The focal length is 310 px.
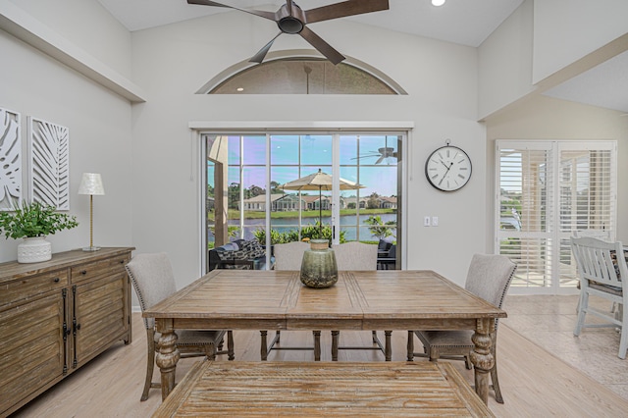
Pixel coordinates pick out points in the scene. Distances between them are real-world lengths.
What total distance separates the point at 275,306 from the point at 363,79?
329cm

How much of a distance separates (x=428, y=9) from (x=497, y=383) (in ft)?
11.7

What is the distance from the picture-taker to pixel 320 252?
2.04 meters

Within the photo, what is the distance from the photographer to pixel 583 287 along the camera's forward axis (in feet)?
10.5

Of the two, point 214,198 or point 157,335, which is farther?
point 214,198

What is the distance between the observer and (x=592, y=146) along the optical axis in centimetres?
456

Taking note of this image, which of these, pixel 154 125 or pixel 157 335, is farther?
pixel 154 125

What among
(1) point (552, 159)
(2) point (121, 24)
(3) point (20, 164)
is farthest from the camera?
(1) point (552, 159)

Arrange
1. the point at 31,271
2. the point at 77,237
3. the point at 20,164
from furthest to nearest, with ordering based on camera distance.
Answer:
the point at 77,237
the point at 20,164
the point at 31,271

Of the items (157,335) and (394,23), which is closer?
(157,335)

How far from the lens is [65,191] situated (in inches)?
112

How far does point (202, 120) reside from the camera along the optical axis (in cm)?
386

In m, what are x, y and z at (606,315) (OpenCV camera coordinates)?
(2.82, 1.02, 3.01)

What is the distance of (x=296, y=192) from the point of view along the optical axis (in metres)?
4.02

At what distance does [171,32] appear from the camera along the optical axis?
384cm

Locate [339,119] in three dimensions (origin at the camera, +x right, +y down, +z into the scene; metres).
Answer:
(0.31, -1.11, 3.88)

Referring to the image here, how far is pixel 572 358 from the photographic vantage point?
274 centimetres

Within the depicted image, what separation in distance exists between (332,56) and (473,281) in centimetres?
208

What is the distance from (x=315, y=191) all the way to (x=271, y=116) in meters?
1.09

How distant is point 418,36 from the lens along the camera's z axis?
3900mm

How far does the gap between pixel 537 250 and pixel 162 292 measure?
4.80 metres

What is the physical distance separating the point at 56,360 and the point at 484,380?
2.75 metres

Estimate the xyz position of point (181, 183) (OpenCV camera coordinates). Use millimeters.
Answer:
(-1645, -310, 3879)
